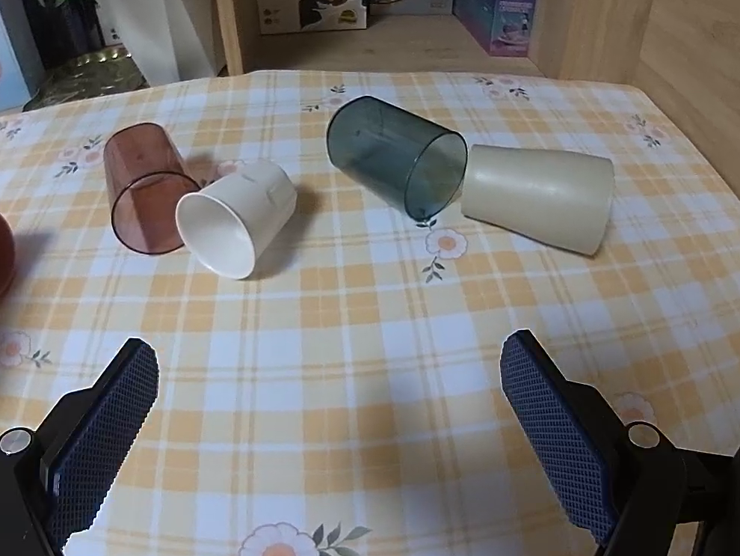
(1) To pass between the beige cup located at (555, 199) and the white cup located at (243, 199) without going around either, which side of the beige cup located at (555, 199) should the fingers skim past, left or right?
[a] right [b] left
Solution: b
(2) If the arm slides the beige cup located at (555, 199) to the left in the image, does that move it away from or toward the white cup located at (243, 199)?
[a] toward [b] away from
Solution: a
